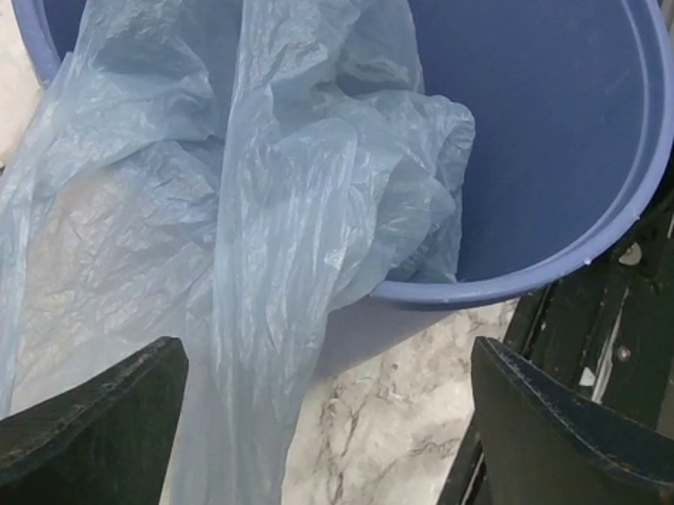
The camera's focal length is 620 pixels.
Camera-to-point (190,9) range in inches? 7.6
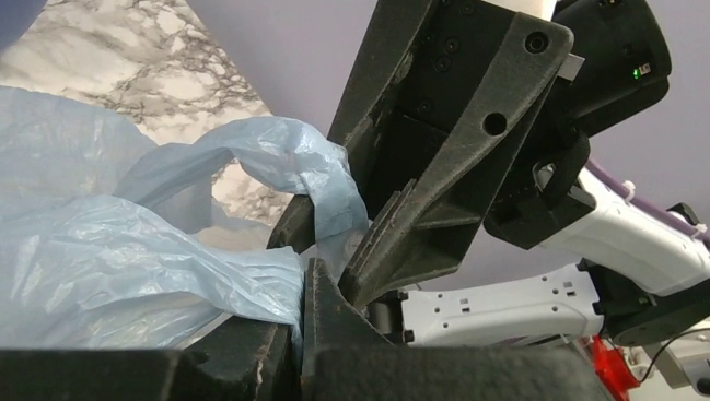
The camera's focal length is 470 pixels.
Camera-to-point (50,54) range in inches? 20.3
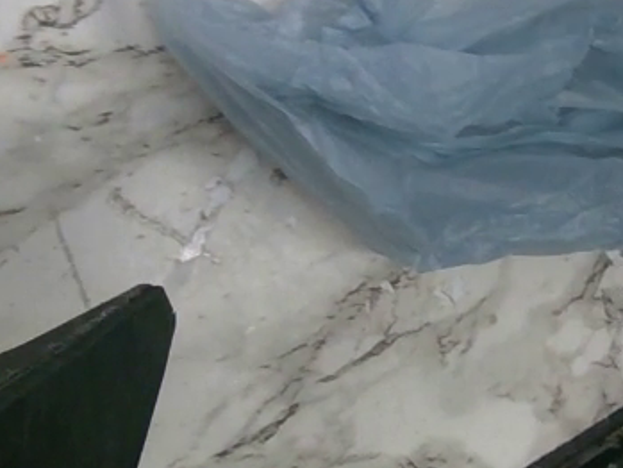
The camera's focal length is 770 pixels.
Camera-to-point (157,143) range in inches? 8.9
